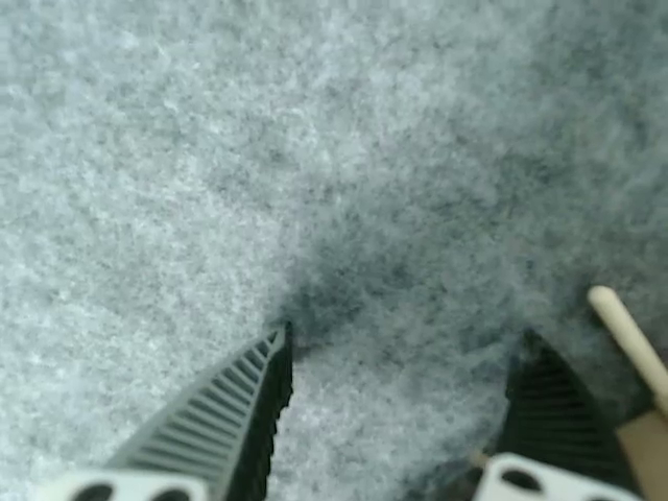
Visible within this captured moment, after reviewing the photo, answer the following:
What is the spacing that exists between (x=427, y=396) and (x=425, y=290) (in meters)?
0.029

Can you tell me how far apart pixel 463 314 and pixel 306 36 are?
72mm

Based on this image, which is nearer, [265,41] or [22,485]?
[265,41]

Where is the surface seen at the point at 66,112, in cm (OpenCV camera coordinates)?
(-5.3, -2.8, 9.9)

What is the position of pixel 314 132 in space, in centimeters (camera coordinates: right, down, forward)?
(-0.2, -2.4, 10.1)

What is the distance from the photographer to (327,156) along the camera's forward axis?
102mm

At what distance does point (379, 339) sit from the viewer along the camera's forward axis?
0.116 metres

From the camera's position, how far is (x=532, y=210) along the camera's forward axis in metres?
0.106

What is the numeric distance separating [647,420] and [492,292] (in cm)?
5.0

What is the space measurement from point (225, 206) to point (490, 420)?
85mm

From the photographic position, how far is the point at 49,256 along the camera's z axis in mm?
109

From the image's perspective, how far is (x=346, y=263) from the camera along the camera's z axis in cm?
11.0

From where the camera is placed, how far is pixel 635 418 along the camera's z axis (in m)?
0.119

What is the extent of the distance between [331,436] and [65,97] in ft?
0.334

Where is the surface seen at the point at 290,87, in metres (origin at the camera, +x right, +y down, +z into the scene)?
(-0.007, -0.033, 0.098)

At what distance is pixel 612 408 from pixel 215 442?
0.326ft

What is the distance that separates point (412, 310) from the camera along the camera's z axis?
0.114m

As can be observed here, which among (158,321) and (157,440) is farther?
(158,321)

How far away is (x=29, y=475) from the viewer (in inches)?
5.16

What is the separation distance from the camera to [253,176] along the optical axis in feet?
0.340
